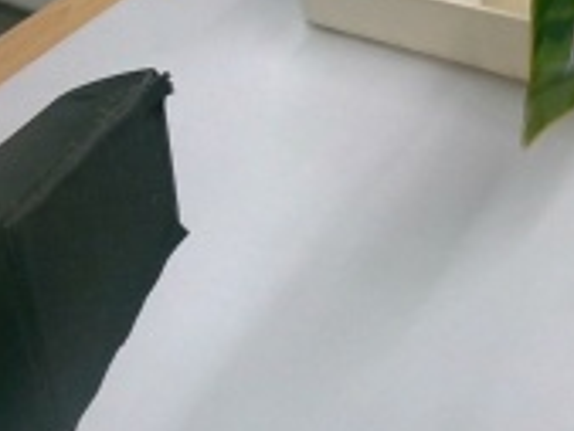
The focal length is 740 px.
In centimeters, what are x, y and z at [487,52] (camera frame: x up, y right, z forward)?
(9.2, 11.3, 39.9)

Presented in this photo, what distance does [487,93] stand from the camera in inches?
16.16

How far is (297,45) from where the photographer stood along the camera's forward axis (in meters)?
0.470

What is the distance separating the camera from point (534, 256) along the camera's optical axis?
331mm

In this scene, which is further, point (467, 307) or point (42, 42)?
point (42, 42)

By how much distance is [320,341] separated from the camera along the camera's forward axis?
322mm

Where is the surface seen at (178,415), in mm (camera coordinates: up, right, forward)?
(-78, -41, 311)

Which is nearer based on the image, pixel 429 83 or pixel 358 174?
pixel 358 174

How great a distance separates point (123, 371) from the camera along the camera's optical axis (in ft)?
1.078

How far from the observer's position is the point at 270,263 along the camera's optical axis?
1.166ft

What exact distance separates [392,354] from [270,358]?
0.051 meters

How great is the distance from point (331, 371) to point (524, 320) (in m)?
0.085

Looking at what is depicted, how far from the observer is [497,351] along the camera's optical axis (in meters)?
0.303

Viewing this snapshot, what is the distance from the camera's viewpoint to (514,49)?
0.385m

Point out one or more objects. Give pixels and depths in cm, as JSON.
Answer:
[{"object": "cream tray", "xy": [409, 18], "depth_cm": 41.5}]

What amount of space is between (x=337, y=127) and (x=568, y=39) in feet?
0.639

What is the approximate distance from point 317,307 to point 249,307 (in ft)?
0.100

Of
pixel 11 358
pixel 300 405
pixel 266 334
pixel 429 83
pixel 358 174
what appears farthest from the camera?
pixel 429 83
